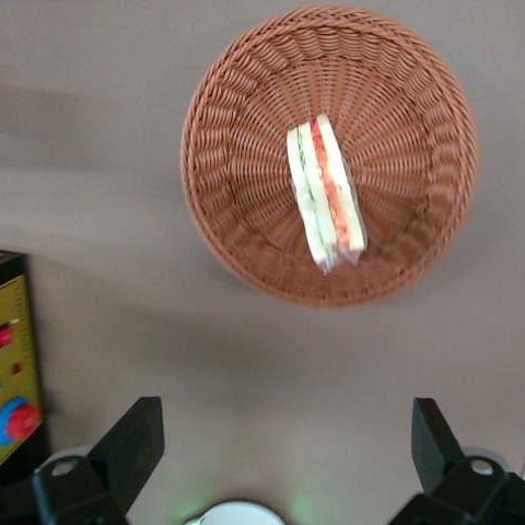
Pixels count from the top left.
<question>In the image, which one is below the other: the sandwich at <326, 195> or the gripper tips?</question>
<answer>The gripper tips.</answer>
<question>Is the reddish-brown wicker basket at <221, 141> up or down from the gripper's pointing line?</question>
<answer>Up.</answer>
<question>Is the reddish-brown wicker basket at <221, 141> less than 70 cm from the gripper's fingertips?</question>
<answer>Yes.</answer>
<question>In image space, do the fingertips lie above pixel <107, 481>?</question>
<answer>Yes.</answer>
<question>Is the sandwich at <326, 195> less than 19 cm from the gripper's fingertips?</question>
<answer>No.</answer>
